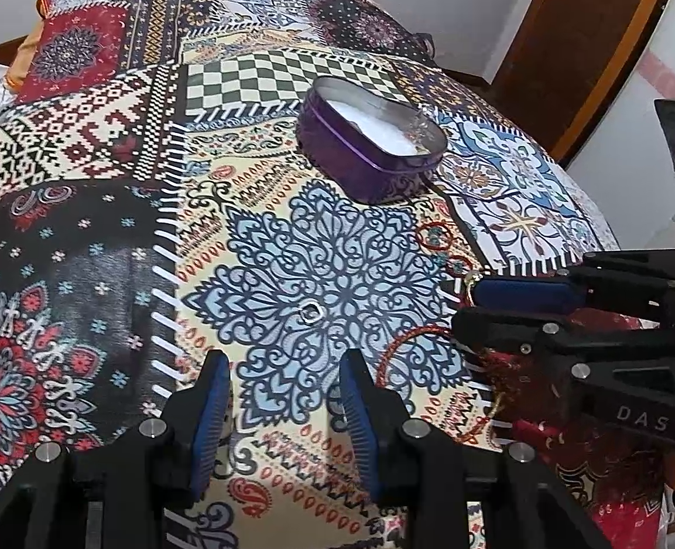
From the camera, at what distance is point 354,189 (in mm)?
196

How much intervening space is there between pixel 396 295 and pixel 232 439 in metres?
0.097

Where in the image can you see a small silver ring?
(309, 311)

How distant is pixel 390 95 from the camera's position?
0.309 metres

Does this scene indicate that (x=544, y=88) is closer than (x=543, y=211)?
No

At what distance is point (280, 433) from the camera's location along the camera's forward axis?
131mm

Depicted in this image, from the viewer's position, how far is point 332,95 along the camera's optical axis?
0.232m

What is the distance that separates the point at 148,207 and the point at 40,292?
69 mm

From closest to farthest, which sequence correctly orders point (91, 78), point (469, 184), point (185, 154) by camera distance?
point (185, 154), point (469, 184), point (91, 78)

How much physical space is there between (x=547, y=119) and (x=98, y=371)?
6.723 feet

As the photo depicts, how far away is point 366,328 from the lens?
160mm

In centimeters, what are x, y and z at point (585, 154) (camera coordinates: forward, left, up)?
(100.4, -89.8, 40.8)

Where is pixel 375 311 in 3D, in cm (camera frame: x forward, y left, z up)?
(16.4, -1.8, -1.7)

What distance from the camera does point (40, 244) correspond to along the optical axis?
0.401 feet

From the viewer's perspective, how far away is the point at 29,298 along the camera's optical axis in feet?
0.357

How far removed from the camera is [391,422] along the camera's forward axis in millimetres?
82

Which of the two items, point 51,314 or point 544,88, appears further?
point 544,88

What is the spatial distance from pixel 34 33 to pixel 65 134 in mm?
531
